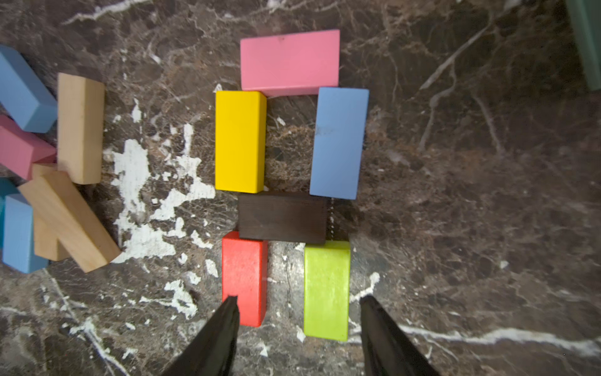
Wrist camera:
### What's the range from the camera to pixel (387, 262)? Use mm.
~145 millimeters.

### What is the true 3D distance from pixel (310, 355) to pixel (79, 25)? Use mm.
~299 millimeters.

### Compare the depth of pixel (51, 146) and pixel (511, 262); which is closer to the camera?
Pixel (511, 262).

